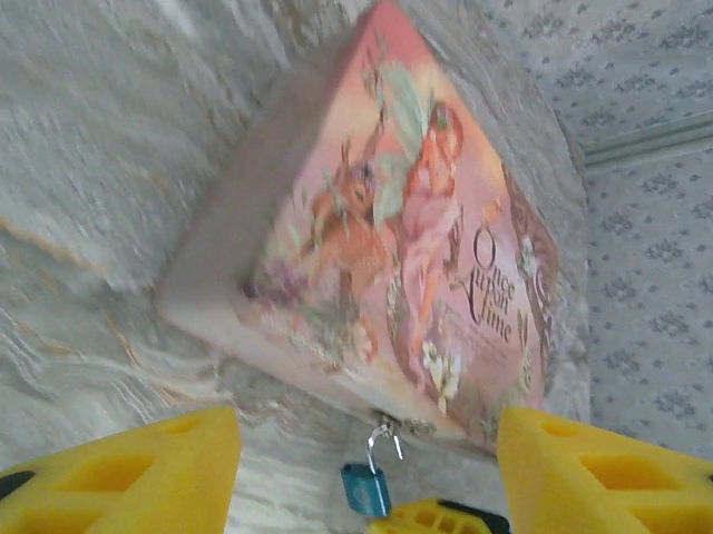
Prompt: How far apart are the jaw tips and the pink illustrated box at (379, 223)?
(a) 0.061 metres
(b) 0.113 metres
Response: (b) 0.113 metres

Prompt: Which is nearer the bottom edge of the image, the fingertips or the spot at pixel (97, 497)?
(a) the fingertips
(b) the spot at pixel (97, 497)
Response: (b) the spot at pixel (97, 497)

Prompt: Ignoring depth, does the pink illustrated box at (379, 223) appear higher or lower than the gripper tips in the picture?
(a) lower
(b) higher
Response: (b) higher

